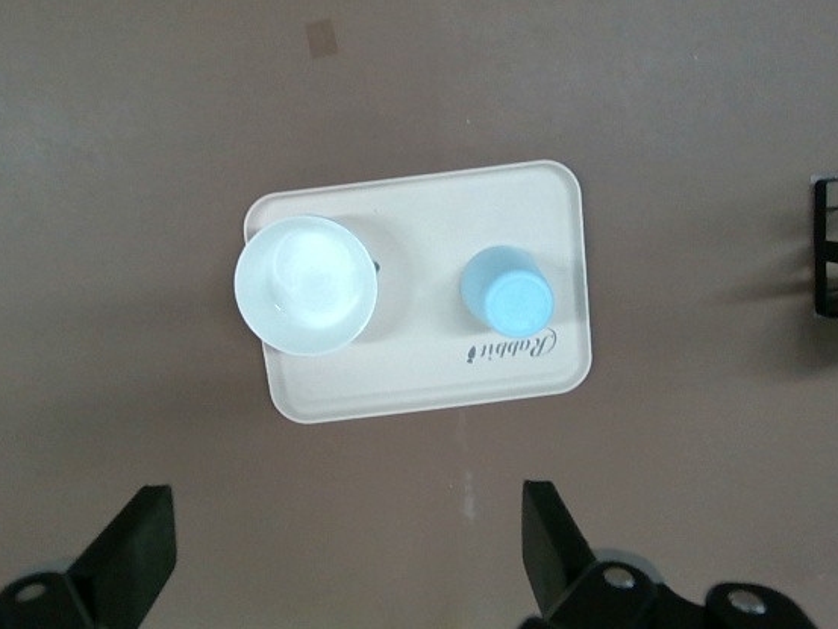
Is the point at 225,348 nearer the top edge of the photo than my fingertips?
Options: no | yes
yes
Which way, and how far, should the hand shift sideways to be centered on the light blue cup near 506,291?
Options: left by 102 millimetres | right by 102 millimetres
right by 102 millimetres
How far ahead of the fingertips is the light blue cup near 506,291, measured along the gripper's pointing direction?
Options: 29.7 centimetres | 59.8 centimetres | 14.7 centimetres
29.7 centimetres
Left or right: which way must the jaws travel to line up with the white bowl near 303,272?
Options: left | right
left
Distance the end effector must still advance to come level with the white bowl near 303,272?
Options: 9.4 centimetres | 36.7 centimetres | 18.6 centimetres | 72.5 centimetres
36.7 centimetres
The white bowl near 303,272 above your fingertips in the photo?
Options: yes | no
yes
